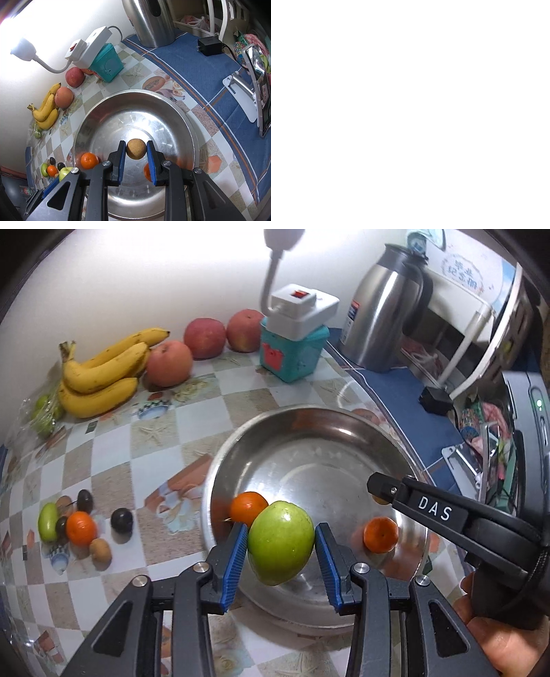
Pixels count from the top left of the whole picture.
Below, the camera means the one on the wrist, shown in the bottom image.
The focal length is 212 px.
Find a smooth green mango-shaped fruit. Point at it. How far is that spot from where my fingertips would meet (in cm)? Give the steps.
Where the fingertips would meet: at (277, 526), depth ≈ 13.1 cm
Smooth green mango-shaped fruit: at (281, 543), depth ≈ 10.4 cm
Forward = object depth - fingertip depth = 10.4 - 13.1 = -2.7 cm
Right of the fingertips ≈ 0.2 cm
Down from the fingertips ≈ 0.2 cm
Total distance = √(forward² + right² + down²) = √((-2.7)² + 0.2² + 0.2²) = 2.7 cm
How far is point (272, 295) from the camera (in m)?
0.170
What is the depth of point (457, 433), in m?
0.322
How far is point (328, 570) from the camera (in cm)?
8.2
